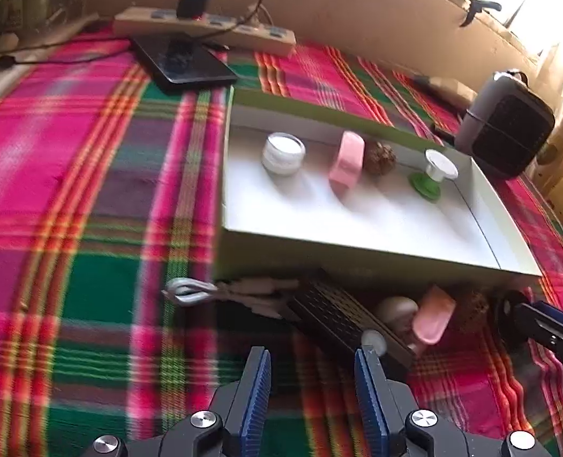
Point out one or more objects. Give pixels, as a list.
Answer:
- white cable (216, 291)

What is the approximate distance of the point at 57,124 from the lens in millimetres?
204

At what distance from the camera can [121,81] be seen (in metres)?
0.264

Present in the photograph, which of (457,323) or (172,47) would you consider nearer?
(457,323)

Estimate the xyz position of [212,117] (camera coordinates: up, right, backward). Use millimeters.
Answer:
(90, -57, -254)

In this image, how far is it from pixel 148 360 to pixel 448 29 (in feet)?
2.364

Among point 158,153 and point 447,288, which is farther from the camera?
point 158,153

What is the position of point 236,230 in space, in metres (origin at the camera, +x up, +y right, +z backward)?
(-0.001, -0.018, -0.132)

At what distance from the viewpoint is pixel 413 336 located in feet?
0.482

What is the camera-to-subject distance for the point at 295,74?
0.371 m

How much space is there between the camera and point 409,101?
18.04 inches

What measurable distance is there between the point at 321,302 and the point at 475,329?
0.367ft

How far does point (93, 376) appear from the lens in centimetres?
11.1

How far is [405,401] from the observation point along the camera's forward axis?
7.9 centimetres

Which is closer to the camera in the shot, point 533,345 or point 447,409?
point 447,409

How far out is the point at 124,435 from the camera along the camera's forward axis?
3.93 inches

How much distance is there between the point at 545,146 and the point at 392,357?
0.585m

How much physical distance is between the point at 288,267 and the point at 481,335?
0.481ft
